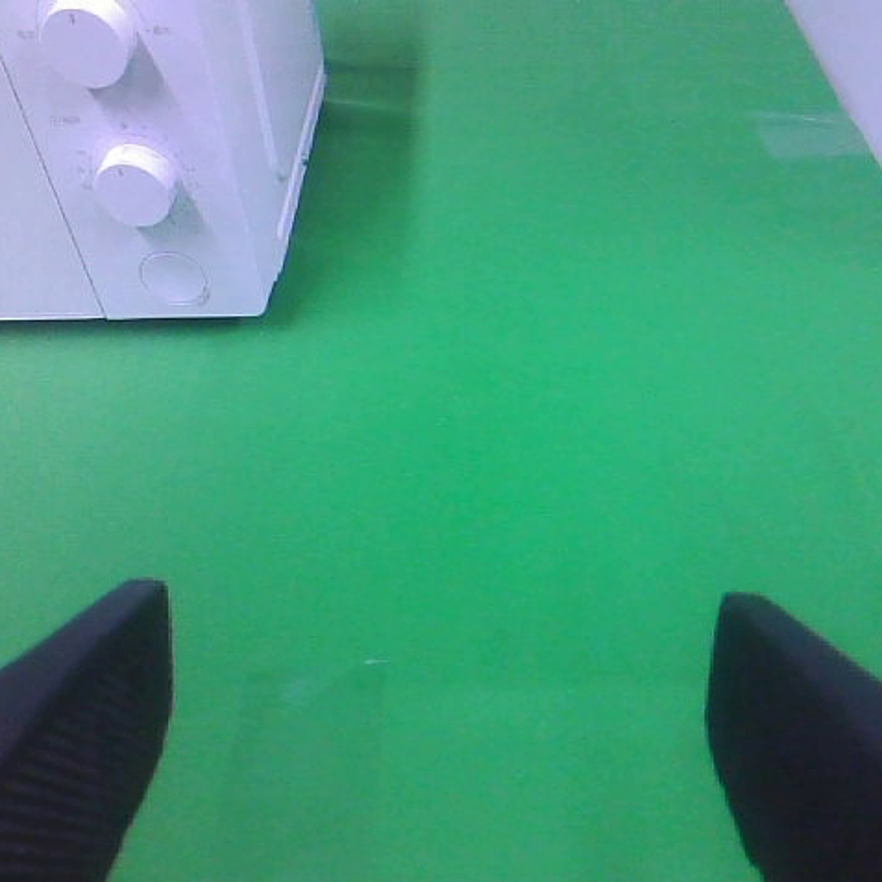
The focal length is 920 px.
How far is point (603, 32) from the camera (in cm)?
77.2
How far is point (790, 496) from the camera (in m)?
0.437
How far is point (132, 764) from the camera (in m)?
0.105
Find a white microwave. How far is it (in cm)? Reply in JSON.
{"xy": [73, 158], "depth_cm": 44.7}
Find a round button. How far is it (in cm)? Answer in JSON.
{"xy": [85, 36], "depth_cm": 39.1}
